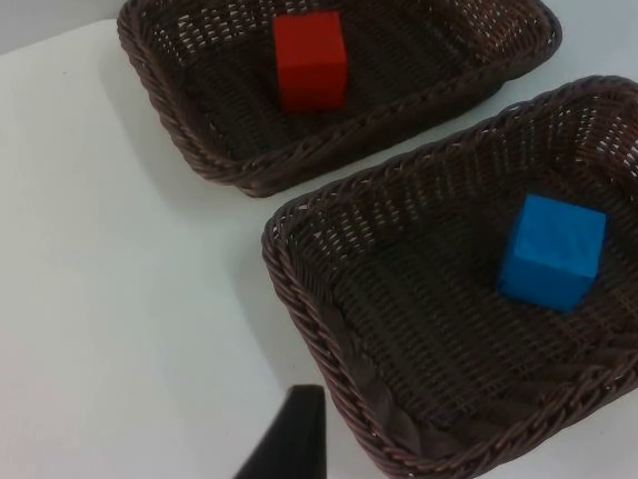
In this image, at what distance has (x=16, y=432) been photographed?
0.421m

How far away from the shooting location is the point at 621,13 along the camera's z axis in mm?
607

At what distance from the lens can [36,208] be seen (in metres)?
0.504

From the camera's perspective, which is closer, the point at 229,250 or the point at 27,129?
the point at 229,250

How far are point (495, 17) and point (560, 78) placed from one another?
0.260 feet

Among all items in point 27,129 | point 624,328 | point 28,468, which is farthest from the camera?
point 27,129

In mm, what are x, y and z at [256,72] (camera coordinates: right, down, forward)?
(-50, -133, 548)

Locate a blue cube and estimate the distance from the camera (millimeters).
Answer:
(551, 252), 410 millimeters

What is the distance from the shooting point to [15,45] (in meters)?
0.580

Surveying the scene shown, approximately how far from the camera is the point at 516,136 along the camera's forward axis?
470mm

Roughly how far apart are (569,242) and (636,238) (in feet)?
0.296

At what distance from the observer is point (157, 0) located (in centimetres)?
51.5

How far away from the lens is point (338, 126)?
453 millimetres

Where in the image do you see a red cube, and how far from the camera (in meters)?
[310, 59], 0.484 meters

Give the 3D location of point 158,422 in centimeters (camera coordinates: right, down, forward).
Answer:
(-9.9, 11.3, 42.4)

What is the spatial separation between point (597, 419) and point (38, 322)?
14.35 inches

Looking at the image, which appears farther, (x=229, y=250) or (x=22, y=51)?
(x=22, y=51)

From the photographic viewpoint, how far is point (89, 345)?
17.72 inches

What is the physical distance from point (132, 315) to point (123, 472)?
102mm
